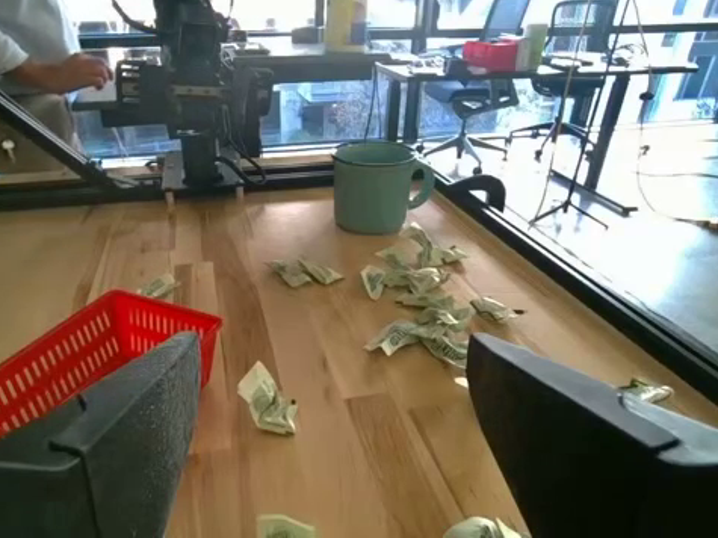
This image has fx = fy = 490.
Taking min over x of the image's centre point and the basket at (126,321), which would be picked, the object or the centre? the object
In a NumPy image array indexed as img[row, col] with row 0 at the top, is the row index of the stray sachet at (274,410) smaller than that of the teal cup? no
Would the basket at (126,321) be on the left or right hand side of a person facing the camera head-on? right
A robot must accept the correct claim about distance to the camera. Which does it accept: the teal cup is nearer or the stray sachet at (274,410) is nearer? the stray sachet is nearer
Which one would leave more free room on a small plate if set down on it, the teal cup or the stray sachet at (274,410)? the stray sachet
